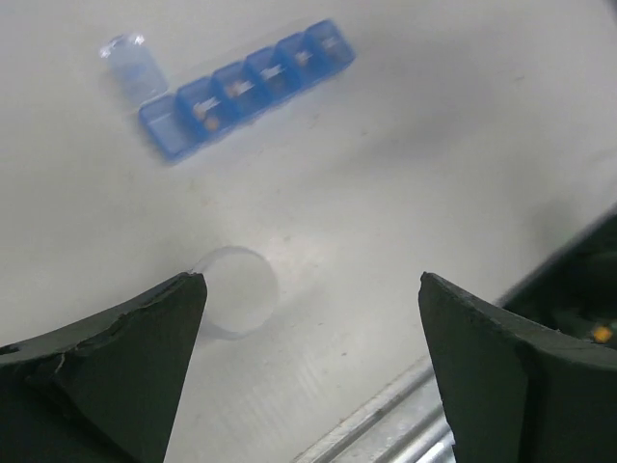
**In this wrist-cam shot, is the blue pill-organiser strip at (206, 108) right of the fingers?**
no

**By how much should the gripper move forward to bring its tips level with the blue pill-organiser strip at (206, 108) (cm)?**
About 14.9 cm along the axis.

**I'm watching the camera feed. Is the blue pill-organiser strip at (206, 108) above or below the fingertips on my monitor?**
The blue pill-organiser strip at (206, 108) appears above the fingertips in the 2D image.

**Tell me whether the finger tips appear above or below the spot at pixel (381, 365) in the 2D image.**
The finger tips appear above the spot at pixel (381, 365) in the 2D image.

